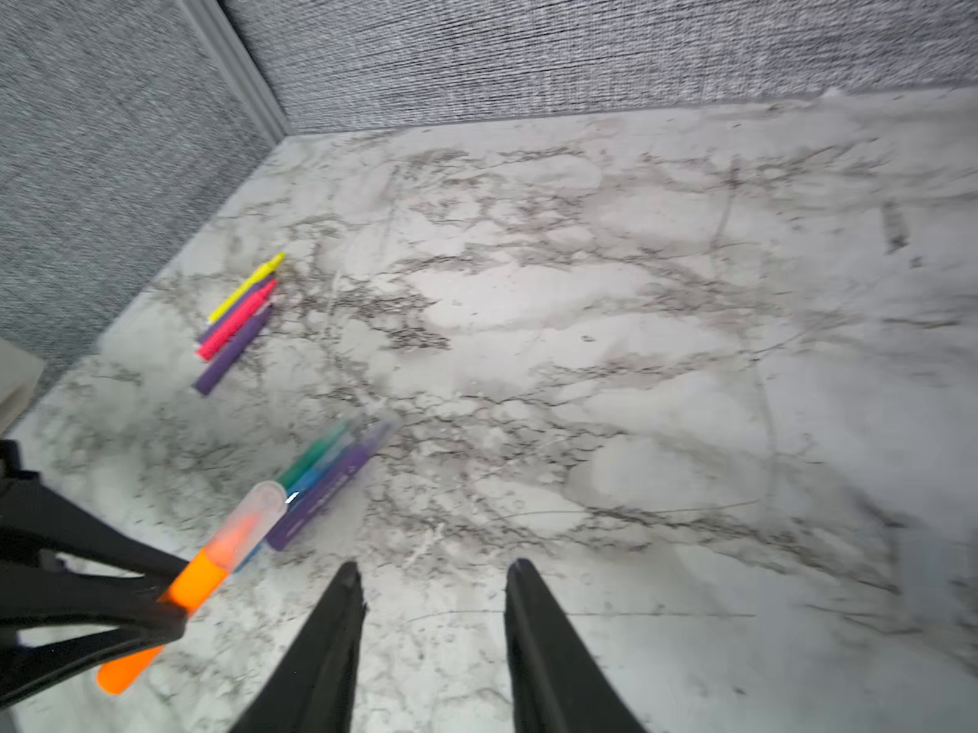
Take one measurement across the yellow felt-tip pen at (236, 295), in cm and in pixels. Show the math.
True size ≈ 11.6 cm
Edges: (209, 319), (284, 253)
Size in the image = sqrt((284 - 209)^2 + (319 - 253)^2) = 100 px
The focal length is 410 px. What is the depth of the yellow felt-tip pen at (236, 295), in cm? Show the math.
Distance from the camera = focal length * true size / size in the image = 410 * 11.6 / 100 = 47.6 cm
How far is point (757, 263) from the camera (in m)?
0.291
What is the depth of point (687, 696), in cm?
18.9
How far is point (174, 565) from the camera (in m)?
0.181
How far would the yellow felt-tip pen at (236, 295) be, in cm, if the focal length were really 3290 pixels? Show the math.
Distance from the camera = focal length * true size / size in the image = 3290 * 11.6 / 100 = 381.6 cm
